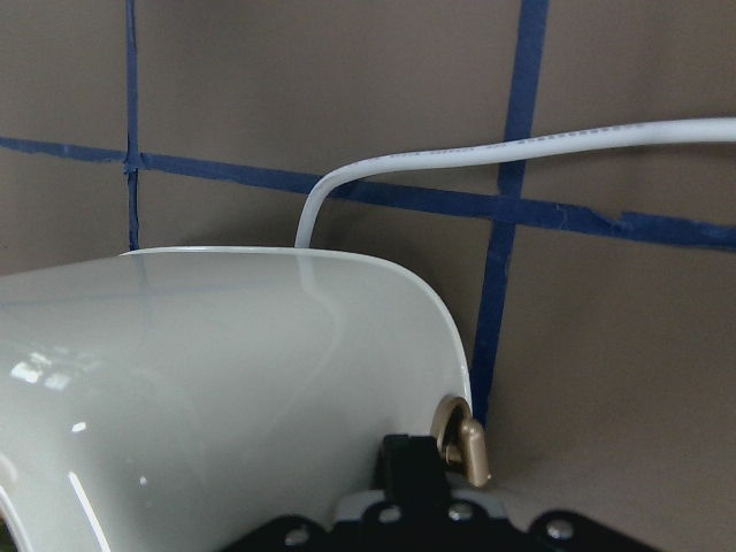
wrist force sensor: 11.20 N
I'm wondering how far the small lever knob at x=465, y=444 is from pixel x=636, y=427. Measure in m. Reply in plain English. They're about 0.064 meters apart.
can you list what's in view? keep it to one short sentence there's a glossy white appliance with a brass-coloured knob, a white cord, blue tape lines on a brown surface, and part of a black gripper.
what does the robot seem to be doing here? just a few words reaching for the brass-coloured knob
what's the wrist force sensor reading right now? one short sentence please the wrist force sensor reads 11.20 N.
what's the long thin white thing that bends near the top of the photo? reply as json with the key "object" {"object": "cord"}
